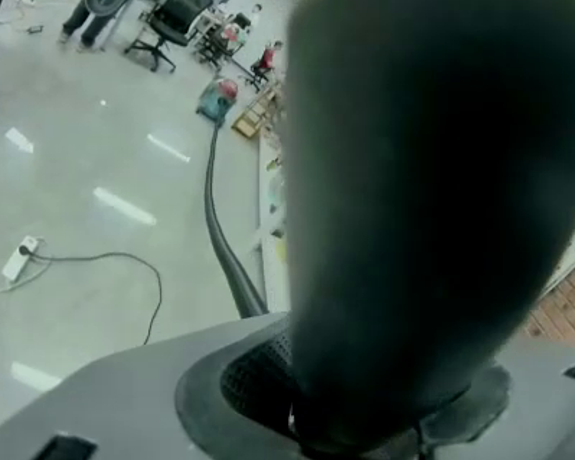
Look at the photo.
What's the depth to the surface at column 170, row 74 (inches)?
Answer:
91.7
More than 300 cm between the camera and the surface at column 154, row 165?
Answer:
No.
